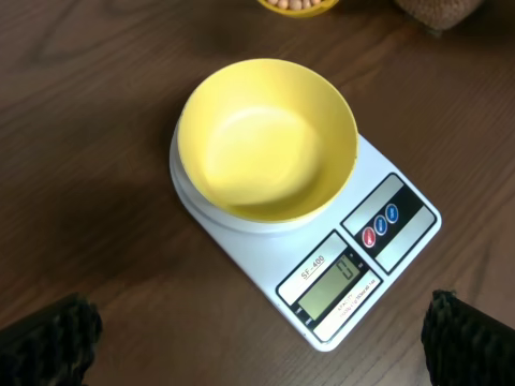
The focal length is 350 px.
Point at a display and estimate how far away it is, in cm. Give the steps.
Pixel: (334, 282)
Opposite edges: (306, 311), (352, 263)
Span in pixels = √((352 - 306)² + (311 - 263)²) = 66 px
Actual span ≈ 5.1 cm
Distance = focal length · actual span / span in pixels = 350 · 5.1 / 66 = 27.0 cm
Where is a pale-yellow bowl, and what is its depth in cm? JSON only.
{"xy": [267, 127], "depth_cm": 28.3}
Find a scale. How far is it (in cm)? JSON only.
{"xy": [324, 261], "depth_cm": 26.9}
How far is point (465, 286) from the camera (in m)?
0.287
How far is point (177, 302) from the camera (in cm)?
27.0
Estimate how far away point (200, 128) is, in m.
0.254
